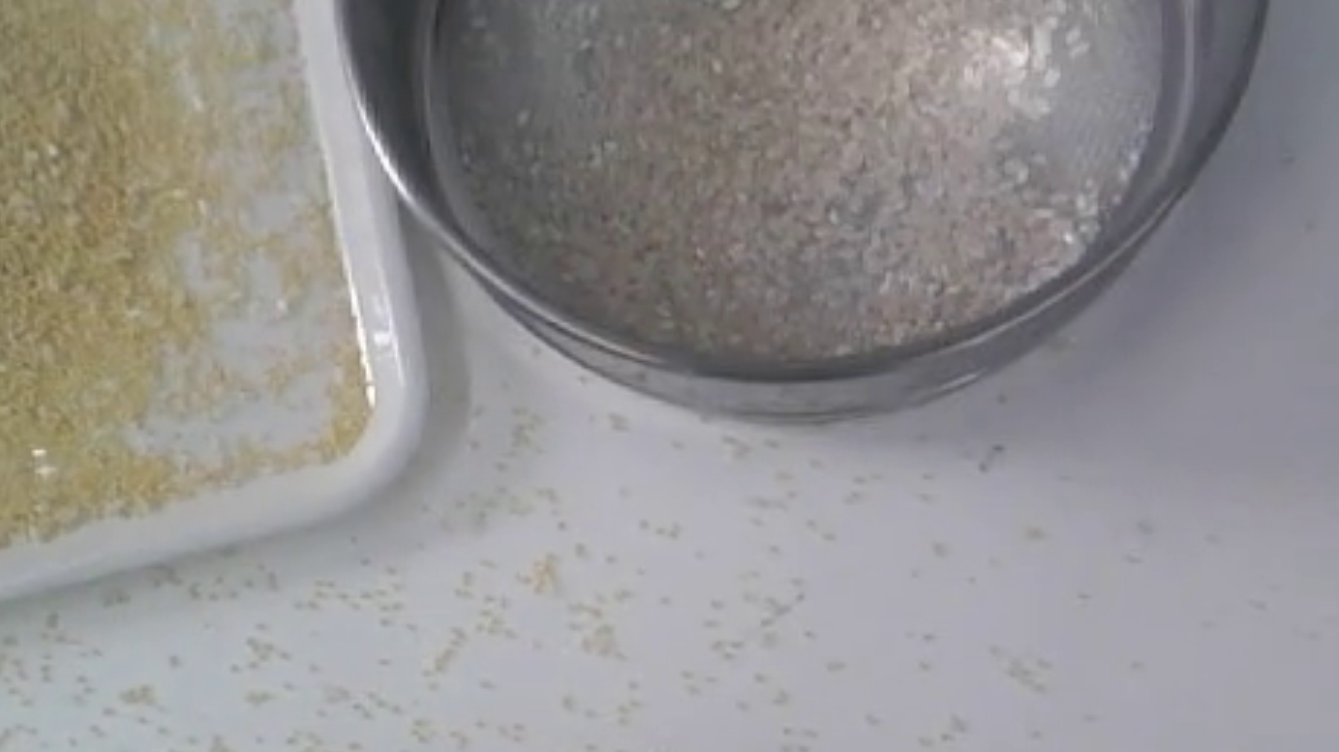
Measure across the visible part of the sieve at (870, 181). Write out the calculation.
Actual span ~ 16.7 cm
Endpoints: (396, 181), (1192, 181)
Span in pixels = 1192 - 396 = 796 px
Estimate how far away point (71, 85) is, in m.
0.372
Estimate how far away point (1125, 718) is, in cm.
31.9
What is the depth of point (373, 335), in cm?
34.9
